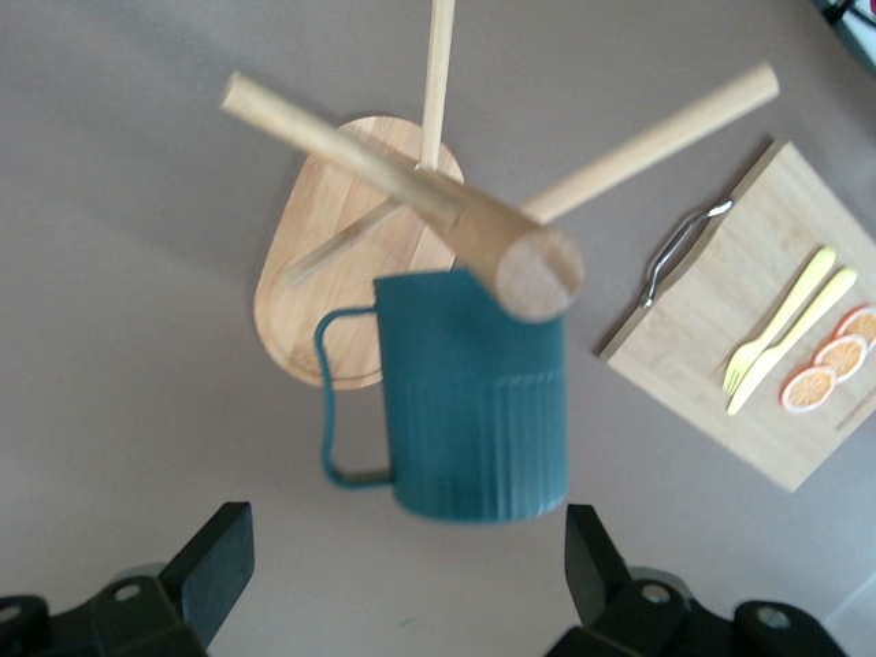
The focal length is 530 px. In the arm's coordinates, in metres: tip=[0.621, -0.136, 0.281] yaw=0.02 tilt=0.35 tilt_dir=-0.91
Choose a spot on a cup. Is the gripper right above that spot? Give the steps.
Cup: at (472, 375)
Spot straight below the gripper: (390, 457)
Gap right in the picture ~ 0.029 m
Gap up in the picture ~ 0.036 m
Picture right, in the arm's axes = (cos(yaw), sin(yaw)) = (cos(0.02), sin(0.02)) = (1.000, 0.020)
Picture up, in the arm's axes = (-sin(yaw), cos(yaw)) = (-0.020, 1.000)
Move = gap right * picture right + gap up * picture up = 0.029 * (1.000, 0.020) + 0.036 * (-0.020, 1.000) = (0.028, 0.037) m
Target = tip + move = (0.621, -0.136) + (0.028, 0.037) = (0.649, -0.099) m
Distance to move = sqrt(0.028**2 + 0.037**2) = 0.046 m
Lined up (within 0.02 m)? 0.046 >= 0.02, so no
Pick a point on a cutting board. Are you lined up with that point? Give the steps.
Cutting board: at (674, 348)
Spot straight below the gripper: (390, 457)
Gap right in the picture ~ 0.291 m
Gap up in the picture ~ -0.077 m (as if seen from straight overhead; perspective puts the point's pixel above the landing spot)
Picture right, in the arm's axes = (cos(yaw), sin(yaw)) = (cos(0.02), sin(0.02)) = (1.000, 0.020)
Picture up, in the arm's axes = (-sin(yaw), cos(yaw)) = (-0.020, 1.000)
Move = gap right * picture right + gap up * picture up = 0.291 * (1.000, 0.020) + (-0.077) * (-0.020, 1.000) = (0.293, -0.071) m
Target = tip + move = (0.621, -0.136) + (0.293, -0.071) = (0.914, -0.207) m
Distance to move = sqrt(0.293**2 + (-0.071)**2) = 0.301 m
Lined up (within 0.02 m)? 0.301 >= 0.02, so no
